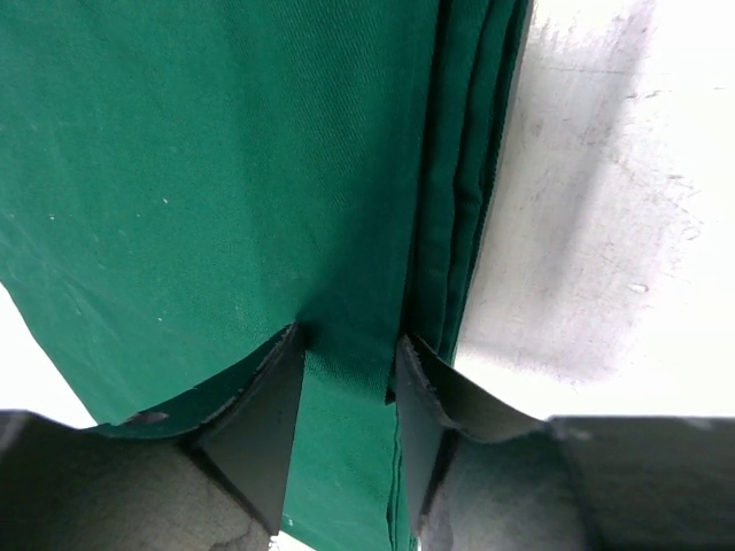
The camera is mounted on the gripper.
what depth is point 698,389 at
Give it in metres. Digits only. 0.117
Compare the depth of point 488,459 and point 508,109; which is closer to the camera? point 488,459
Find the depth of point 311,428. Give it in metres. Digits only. 0.214
